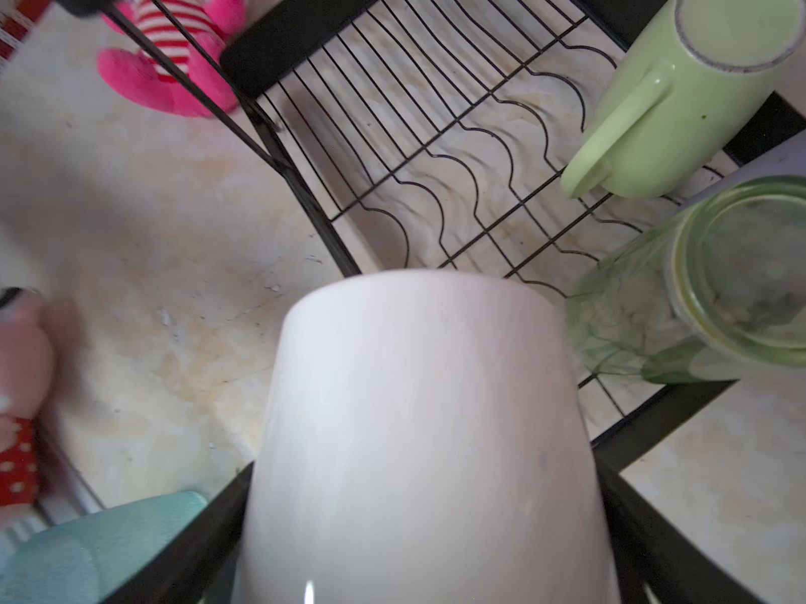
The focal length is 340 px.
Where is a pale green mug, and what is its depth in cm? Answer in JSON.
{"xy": [695, 76], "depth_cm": 17.3}
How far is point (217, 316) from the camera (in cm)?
32.9
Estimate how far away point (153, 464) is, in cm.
31.6
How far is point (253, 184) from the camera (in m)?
0.35
